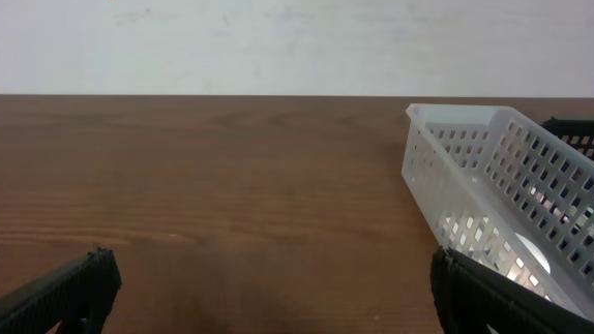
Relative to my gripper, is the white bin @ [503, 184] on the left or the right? right
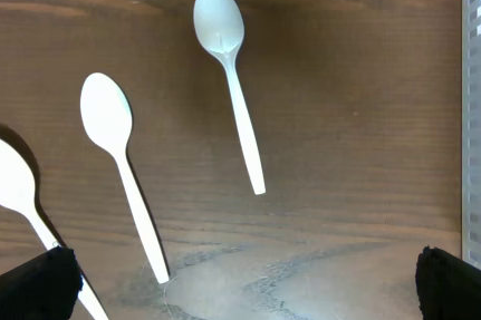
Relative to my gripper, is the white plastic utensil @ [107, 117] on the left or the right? left
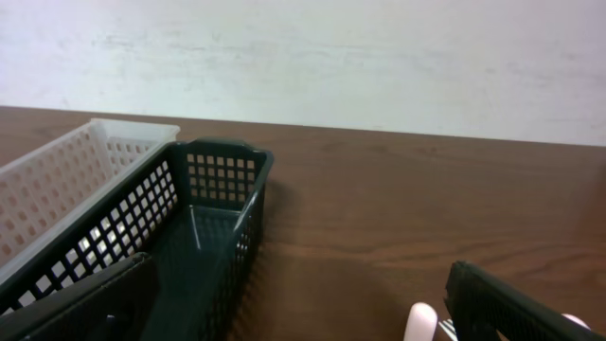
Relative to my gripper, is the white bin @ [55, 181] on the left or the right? left
